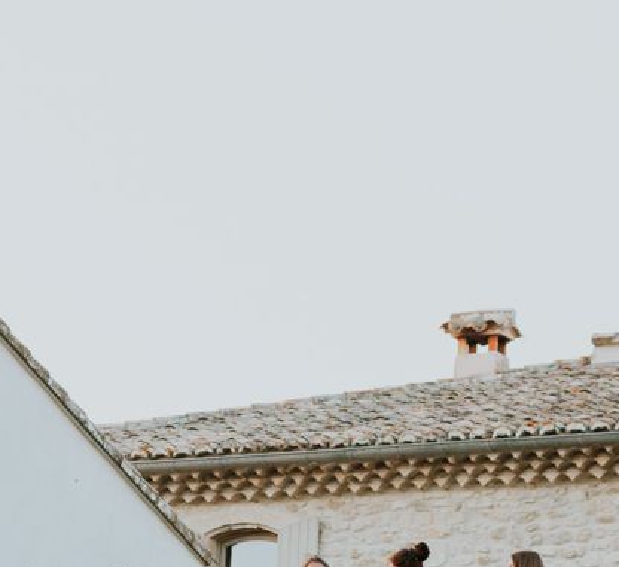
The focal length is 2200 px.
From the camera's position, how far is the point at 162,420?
25660mm

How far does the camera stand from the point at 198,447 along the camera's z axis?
23.6 meters

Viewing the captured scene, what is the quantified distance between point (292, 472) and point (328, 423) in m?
0.82

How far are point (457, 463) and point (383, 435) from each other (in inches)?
32.5

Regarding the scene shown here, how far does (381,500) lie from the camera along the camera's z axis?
22928mm

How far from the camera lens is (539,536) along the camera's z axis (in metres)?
22.0

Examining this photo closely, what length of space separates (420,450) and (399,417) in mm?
1209

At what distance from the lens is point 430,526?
74.1 feet

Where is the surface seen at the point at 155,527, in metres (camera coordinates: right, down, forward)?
(-1.38, 2.18, 19.65)

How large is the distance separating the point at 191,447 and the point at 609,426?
470 centimetres

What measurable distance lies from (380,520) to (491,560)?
1372 millimetres

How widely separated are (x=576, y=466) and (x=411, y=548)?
9680 millimetres

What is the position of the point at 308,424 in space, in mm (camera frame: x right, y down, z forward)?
(-8, 1538, 23890)

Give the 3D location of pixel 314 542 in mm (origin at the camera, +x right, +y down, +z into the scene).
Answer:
(54, 2718, 23033)

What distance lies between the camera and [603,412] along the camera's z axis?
72.8ft

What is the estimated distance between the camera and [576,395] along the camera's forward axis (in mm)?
23467

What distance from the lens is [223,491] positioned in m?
23.7

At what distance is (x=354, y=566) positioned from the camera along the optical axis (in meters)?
22.8
